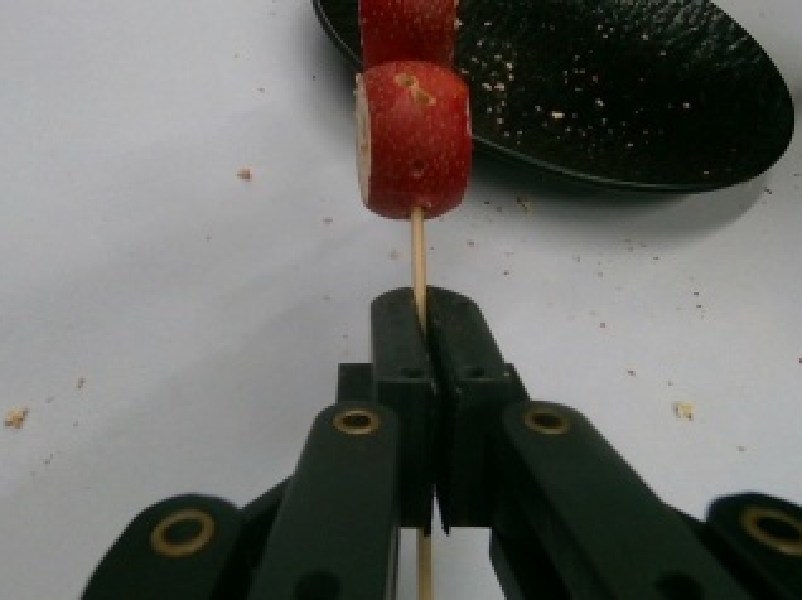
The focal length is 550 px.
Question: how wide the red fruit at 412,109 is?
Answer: Approx. 0.019 metres

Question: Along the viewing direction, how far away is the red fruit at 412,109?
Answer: Approx. 0.090 metres

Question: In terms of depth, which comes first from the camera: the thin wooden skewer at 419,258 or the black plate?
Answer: The thin wooden skewer

